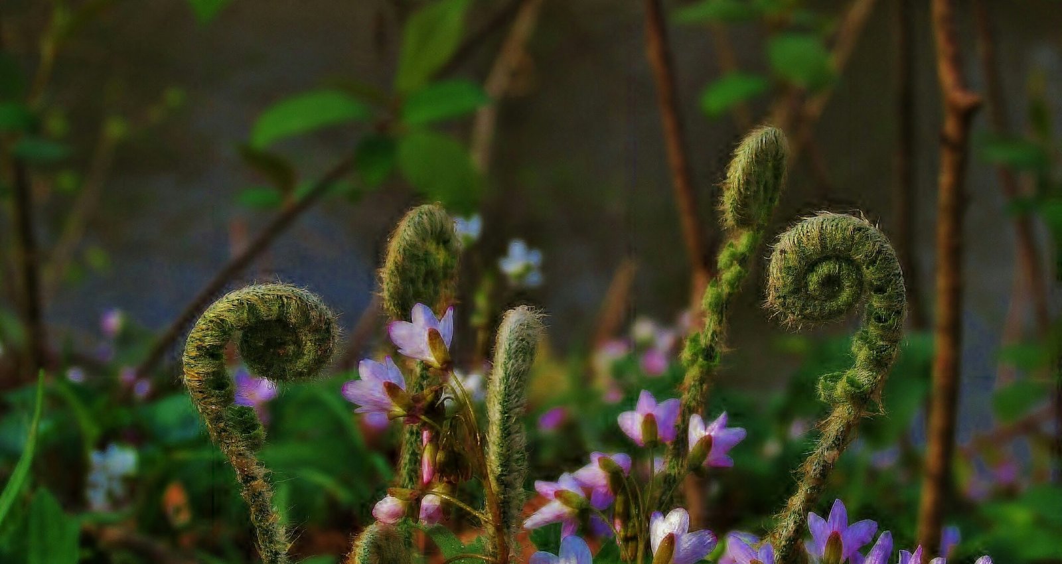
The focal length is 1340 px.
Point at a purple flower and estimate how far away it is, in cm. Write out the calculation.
Pixel: (564, 505)
Edges: (524, 521), (610, 499)
Size in the image = sqrt((610 - 524)**2 + (521 - 499)**2) = 89 px
Actual size ~ 2.2 cm
Depth = focal length * actual size / size in the image = 1340 * 2.2 / 89 = 33.1 cm
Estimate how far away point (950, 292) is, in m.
0.516
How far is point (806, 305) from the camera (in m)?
0.298
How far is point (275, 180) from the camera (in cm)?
66.5
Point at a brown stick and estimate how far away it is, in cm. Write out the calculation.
Pixel: (239, 265)
Edges: (137, 369), (352, 156)
Size in the image = sqrt((352 - 137)**2 + (369 - 156)**2) = 303 px
Actual size ~ 14.2 cm
Depth = focal length * actual size / size in the image = 1340 * 14.2 / 303 = 62.8 cm
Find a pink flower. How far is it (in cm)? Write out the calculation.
Pixel: (421, 332)
Edges: (391, 340), (453, 328)
Size in the image = sqrt((453 - 391)**2 + (340 - 328)**2) = 63 px
Actual size ~ 1.4 cm
Depth = focal length * actual size / size in the image = 1340 * 1.4 / 63 = 29.8 cm
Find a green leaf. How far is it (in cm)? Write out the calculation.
Pixel: (306, 116)
Edges: (252, 131), (360, 101)
Size in the image = sqrt((360 - 252)**2 + (131 - 101)**2) = 112 px
Actual size ~ 5.2 cm
Depth = focal length * actual size / size in the image = 1340 * 5.2 / 112 = 62.2 cm
